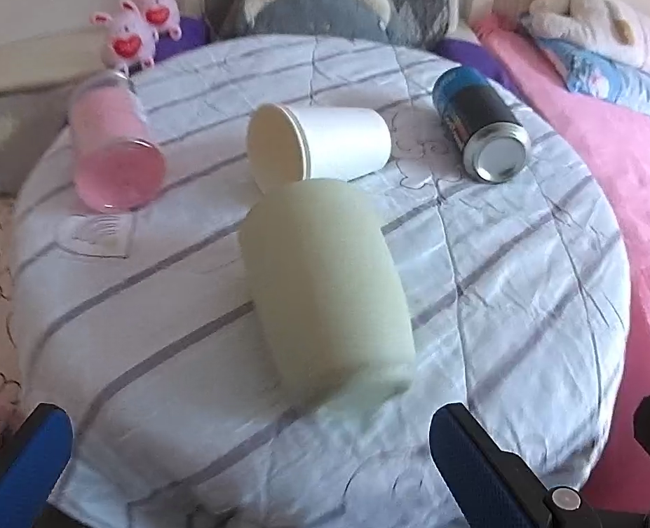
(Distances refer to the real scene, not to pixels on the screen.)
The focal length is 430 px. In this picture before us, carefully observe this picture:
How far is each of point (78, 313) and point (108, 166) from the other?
104 millimetres

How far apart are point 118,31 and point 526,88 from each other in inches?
34.85

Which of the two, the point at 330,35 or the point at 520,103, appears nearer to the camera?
the point at 520,103

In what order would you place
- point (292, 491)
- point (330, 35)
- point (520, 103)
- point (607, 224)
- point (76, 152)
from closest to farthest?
point (292, 491) < point (76, 152) < point (607, 224) < point (520, 103) < point (330, 35)

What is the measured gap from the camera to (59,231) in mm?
274

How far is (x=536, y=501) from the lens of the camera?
71 millimetres

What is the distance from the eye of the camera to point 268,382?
222 millimetres

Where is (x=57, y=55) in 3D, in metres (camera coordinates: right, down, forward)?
(-0.846, -0.715, 1.103)

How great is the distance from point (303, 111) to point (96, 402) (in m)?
0.223

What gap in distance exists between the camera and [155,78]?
17.29 inches

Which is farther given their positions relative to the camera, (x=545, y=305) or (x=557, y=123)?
(x=557, y=123)

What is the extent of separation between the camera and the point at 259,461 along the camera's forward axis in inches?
7.86

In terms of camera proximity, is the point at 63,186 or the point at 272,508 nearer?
the point at 272,508

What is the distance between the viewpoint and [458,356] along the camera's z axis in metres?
0.242

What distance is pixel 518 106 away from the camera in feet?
1.539

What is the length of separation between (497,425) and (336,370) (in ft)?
0.364

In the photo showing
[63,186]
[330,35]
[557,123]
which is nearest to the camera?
[63,186]

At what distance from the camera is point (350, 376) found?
177 millimetres

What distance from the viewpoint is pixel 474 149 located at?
0.331m

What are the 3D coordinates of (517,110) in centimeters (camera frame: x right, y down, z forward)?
(23.7, -18.2, 46.0)

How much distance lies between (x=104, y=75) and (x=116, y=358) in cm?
25.3

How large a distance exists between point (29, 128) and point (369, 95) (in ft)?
2.970

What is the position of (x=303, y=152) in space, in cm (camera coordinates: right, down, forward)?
(-1.2, -7.0, 26.5)
